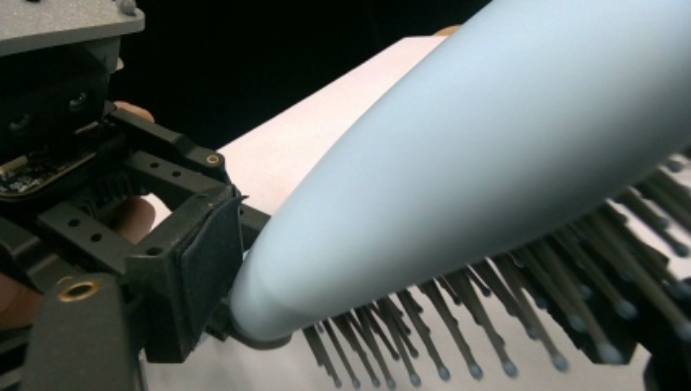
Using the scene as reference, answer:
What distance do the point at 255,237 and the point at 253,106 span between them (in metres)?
1.069

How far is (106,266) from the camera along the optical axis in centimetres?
10.8

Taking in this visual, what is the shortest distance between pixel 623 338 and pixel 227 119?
1.141 meters

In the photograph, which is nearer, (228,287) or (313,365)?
(228,287)

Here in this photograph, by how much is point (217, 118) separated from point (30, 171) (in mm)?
1025

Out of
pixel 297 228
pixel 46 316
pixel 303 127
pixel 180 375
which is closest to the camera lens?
pixel 46 316

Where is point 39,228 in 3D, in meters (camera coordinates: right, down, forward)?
(-0.100, 0.011, 0.115)

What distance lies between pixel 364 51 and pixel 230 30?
52.3 cm

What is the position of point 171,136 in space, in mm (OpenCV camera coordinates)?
(-74, -25, 152)

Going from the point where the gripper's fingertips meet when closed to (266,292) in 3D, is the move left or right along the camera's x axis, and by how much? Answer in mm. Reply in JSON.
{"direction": "left", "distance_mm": 28}

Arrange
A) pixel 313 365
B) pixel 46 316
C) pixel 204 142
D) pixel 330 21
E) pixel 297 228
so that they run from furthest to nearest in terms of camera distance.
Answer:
pixel 330 21 > pixel 204 142 > pixel 313 365 > pixel 297 228 > pixel 46 316

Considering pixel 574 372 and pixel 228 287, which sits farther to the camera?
pixel 574 372

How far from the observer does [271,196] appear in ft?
1.078

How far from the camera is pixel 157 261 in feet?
0.208

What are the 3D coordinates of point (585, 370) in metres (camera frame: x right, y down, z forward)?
(0.095, 0.069, 0.138)

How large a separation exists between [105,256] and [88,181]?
0.139ft

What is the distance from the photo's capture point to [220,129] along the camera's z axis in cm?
109.9

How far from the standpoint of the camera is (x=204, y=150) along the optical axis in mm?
155

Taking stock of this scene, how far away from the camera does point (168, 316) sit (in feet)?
0.220

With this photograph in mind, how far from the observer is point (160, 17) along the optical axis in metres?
0.910

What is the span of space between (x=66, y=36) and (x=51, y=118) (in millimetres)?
32

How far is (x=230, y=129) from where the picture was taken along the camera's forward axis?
1117 mm

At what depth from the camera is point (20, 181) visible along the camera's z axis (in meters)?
0.116

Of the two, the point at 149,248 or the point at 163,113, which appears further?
the point at 163,113

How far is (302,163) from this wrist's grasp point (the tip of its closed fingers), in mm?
254

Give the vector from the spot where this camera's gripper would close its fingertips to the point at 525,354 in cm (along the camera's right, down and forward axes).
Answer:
(6.8, 6.2, 3.8)

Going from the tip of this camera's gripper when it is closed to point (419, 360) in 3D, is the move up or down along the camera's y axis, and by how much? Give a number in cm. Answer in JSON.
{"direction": "down", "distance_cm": 7.0}
